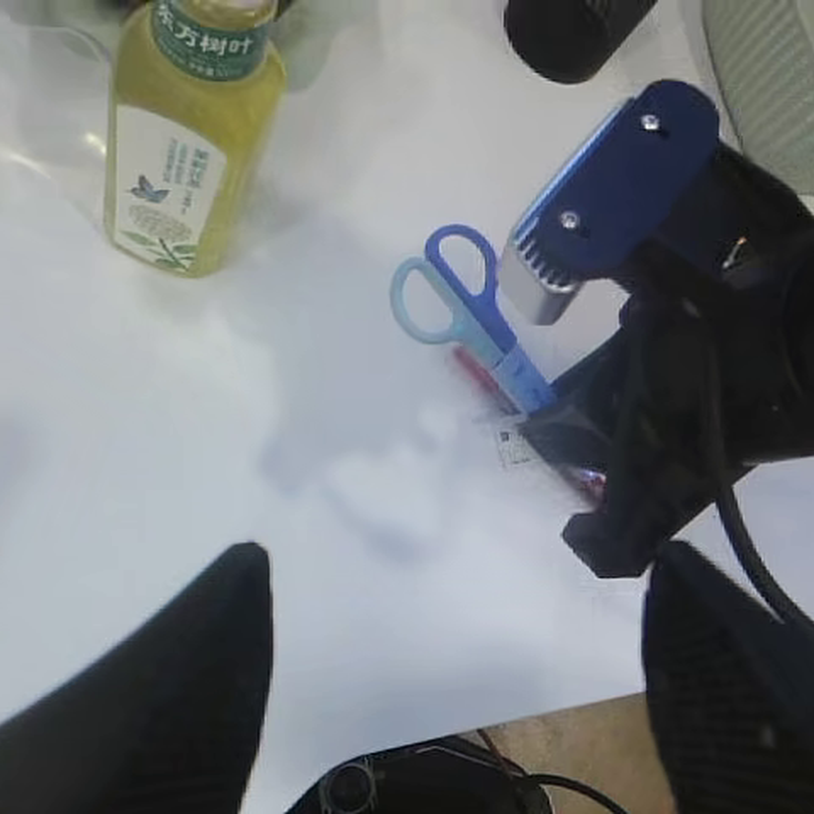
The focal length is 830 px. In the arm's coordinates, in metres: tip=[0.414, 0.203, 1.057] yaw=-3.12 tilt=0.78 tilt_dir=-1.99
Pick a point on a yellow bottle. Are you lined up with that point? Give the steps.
Yellow bottle: at (200, 75)
Going straight down, the gripper lands at: (194, 636)
Error right in the image ≈ -0.036 m
Error up in the image ≈ 0.192 m
Image right, in the arm's axes = (cos(yaw), sin(yaw)) = (cos(-3.12), sin(-3.12)) = (-1.000, -0.022)
Image up, in the arm's axes = (-sin(yaw), cos(yaw)) = (0.022, -1.000)
Move = error right * image right + error up * image up = -0.036 * (-1.000, -0.022) + 0.192 * (0.022, -1.000) = (0.040, -0.191) m
Goal = tip + move = (0.414, 0.203) + (0.040, -0.191) = (0.454, 0.012) m
Length of the move = sqrt(0.040^2 + (-0.191)^2) = 0.195 m
Lined up (within 0.02 m)? 0.195 >= 0.02, so no
